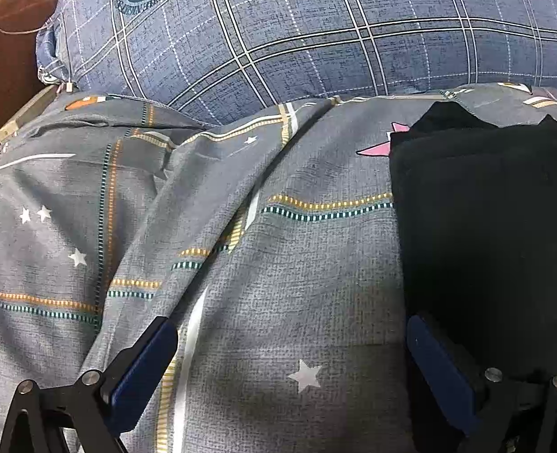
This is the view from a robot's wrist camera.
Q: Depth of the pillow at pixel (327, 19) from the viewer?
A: 263 mm
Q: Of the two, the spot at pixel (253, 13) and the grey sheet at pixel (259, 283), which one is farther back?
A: The spot at pixel (253, 13)
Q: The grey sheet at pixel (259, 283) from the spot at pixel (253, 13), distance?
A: 316 mm
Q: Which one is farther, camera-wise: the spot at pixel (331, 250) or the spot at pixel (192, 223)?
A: The spot at pixel (192, 223)
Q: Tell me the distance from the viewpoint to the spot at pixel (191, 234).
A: 198 mm
